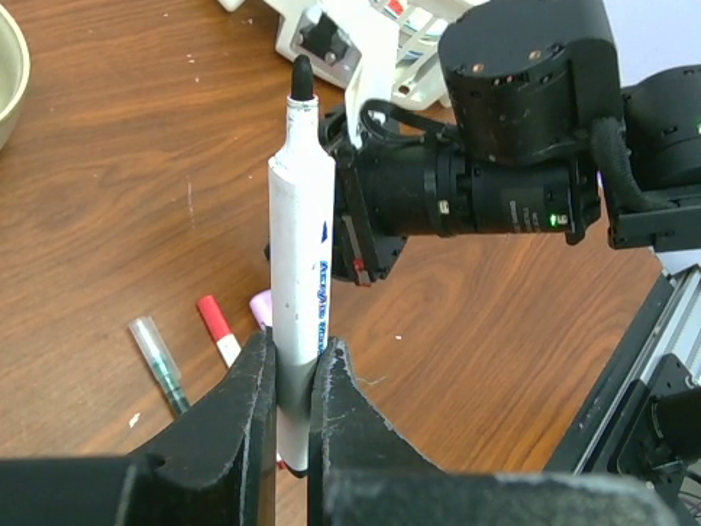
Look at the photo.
1. Compared with the spot at pixel 236,128, is the spot at pixel 454,142 farther from the camera? Yes or no?
no
2. How far from the camera would you say the spot at pixel 439,362 is, in cm? Reply in plain English.
I'd say 46.9 cm.
3. checking depth order, the spot at pixel 206,389 or the spot at pixel 5,376 nearer the camera? Reply in plain English.
Pretty sure it's the spot at pixel 5,376.
4. Say how far the spot at pixel 120,435 is from the spot at pixel 454,142. (in cm) Reply in plain English.
24.8 cm
5. depth from camera for the spot at pixel 120,435
(in cm) Reply in plain English.
Roughly 31.9 cm from the viewpoint.
6. From this vantage point, how far off is the spot at pixel 174,186, in cm? Reply in plain English.
About 40.8 cm.
